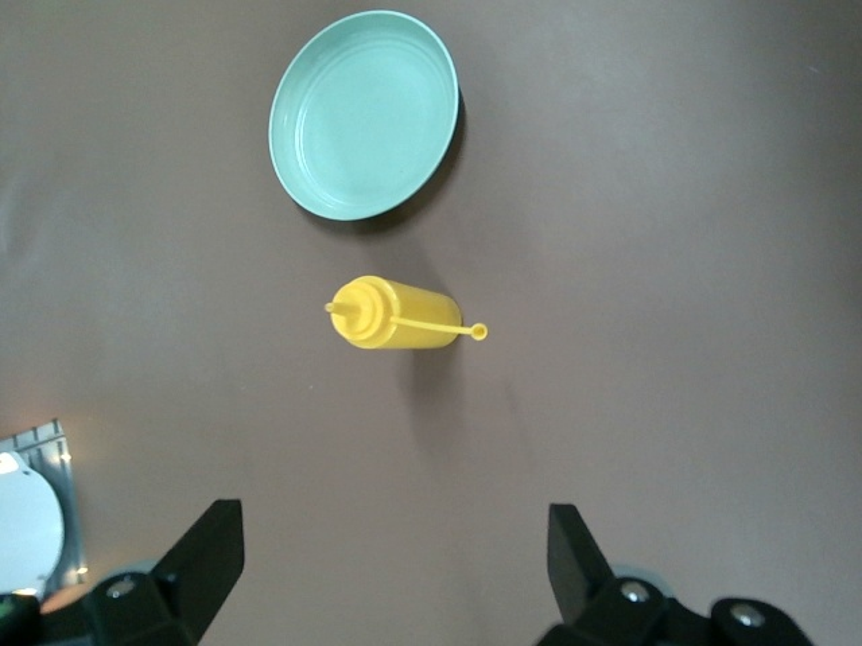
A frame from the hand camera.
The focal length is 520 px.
<question>Not the length, the width: how wide is the round mint green plate at (364,115)?
(A) 20 cm (B) 5 cm (C) 39 cm (D) 10 cm</question>
<answer>A</answer>
<question>Work out which of the yellow plastic squeeze bottle at (379,312) and the round mint green plate at (364,115) is closer to the camera.
(A) the round mint green plate (B) the yellow plastic squeeze bottle</question>
<answer>B</answer>
<question>What is the distance between the round mint green plate at (364,115) and the yellow plastic squeeze bottle at (379,312), measured point to point?
(A) 121 cm (B) 73 cm (C) 27 cm (D) 44 cm</question>
<answer>C</answer>
